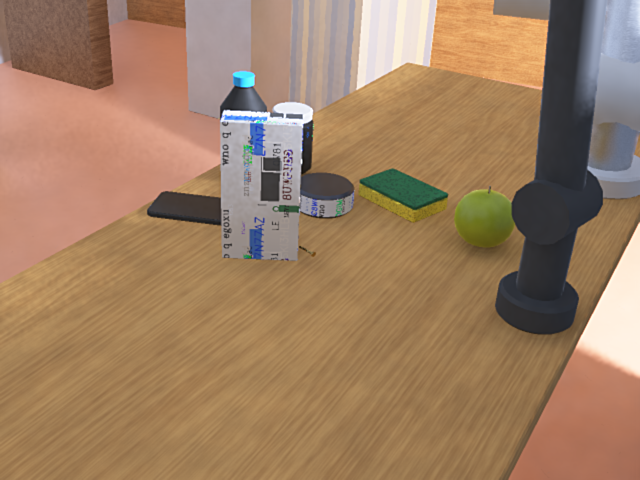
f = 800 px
- the sponge at [403, 195]/the box at [260, 184] closer to camera: The box
- closest to lens, the surface at [323, 393] or the phone at [186, 208]: The surface at [323, 393]
- estimated 3D distance, the can at [326, 195] to the phone at [186, 208]: 19 centimeters
- the can at [326, 195] observed depth: 108 centimeters
- distance between the sponge at [403, 195] and the box at [260, 184]: 26 centimeters
